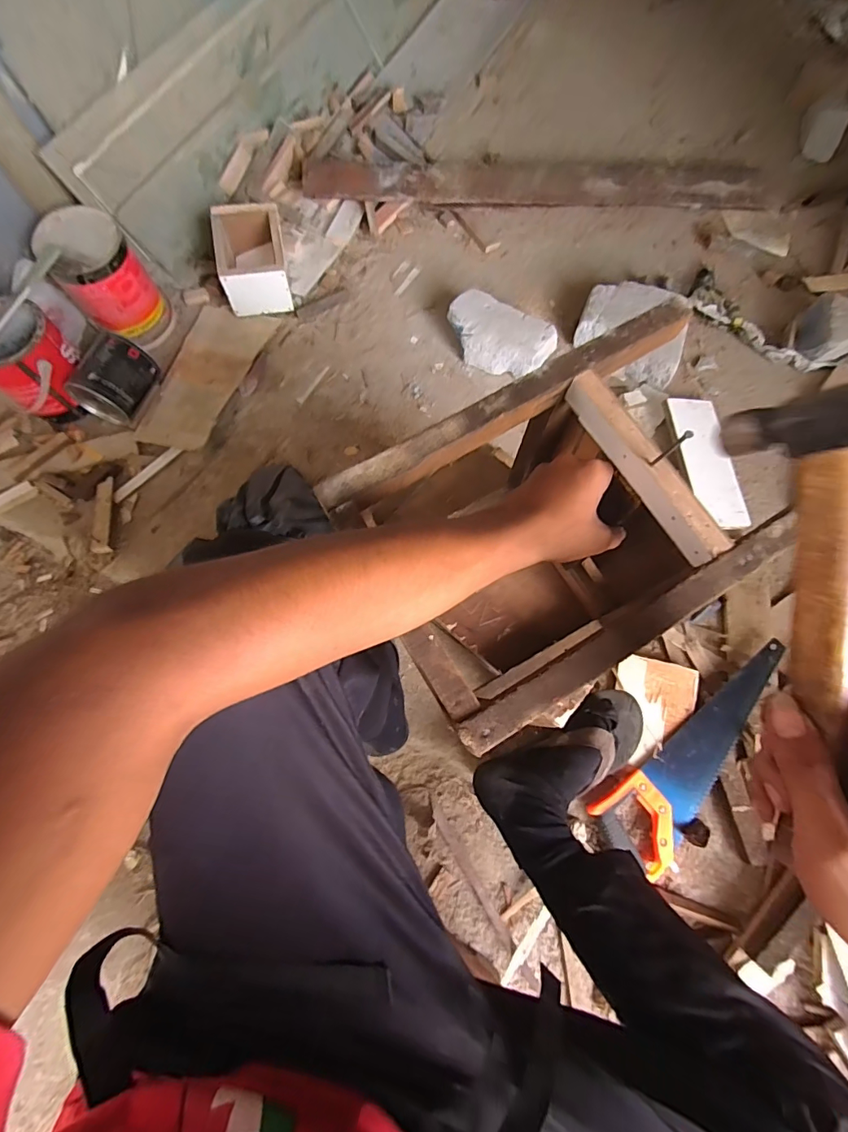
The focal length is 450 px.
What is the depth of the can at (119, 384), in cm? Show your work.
Edge pixels: (135, 345), (90, 414)
True size ≈ 15.6 cm
Apparent size = √((135 - 90)² + (414 - 345)²) = 82 px
Distance = focal length · true size / apparent size = 450 · 15.6 / 82 = 85.6 cm
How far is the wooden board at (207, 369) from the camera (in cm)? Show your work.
Edge pixels: (240, 318), (166, 448)
True size ≈ 30.2 cm
Apparent size = √((240 - 166)² + (448 - 318)²) = 150 px
Distance = focal length · true size / apparent size = 450 · 30.2 / 150 = 90.6 cm
